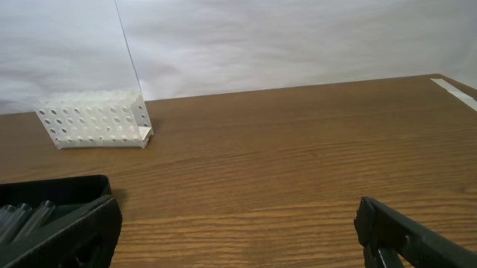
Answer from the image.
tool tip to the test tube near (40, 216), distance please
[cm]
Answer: 35.0 cm in a straight line.
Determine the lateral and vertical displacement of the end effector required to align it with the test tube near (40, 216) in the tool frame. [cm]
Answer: The gripper should go 26.4 cm to the left and 17.1 cm down.
